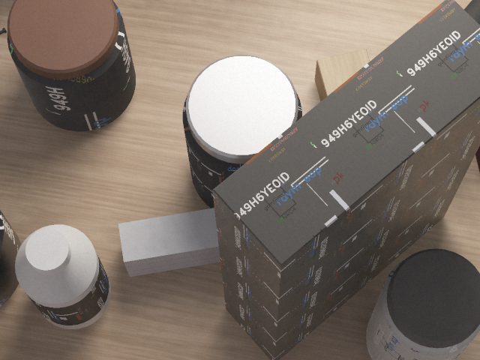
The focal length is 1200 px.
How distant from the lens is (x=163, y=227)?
0.919 m

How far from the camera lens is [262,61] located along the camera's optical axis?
0.858 metres

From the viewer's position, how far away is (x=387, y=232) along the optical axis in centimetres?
81.9

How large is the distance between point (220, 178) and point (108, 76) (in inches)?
4.85

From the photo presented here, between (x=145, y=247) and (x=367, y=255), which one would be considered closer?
(x=367, y=255)

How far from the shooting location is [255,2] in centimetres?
103.1

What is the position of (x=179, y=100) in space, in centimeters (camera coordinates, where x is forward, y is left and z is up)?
(100.2, 5.0, 6.6)

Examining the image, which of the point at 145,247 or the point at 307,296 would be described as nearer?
the point at 307,296

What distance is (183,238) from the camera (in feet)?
3.004

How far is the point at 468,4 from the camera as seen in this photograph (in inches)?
39.65

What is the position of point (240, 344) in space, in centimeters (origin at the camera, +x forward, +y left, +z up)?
(93.5, 0.0, -12.8)

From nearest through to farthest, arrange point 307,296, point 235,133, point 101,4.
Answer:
point 307,296 < point 235,133 < point 101,4

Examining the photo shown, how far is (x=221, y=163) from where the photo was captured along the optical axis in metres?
0.852

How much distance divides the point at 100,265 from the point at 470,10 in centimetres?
37.7

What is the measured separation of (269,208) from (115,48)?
0.973ft

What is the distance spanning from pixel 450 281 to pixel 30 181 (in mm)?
368

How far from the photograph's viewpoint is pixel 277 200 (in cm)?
65.9
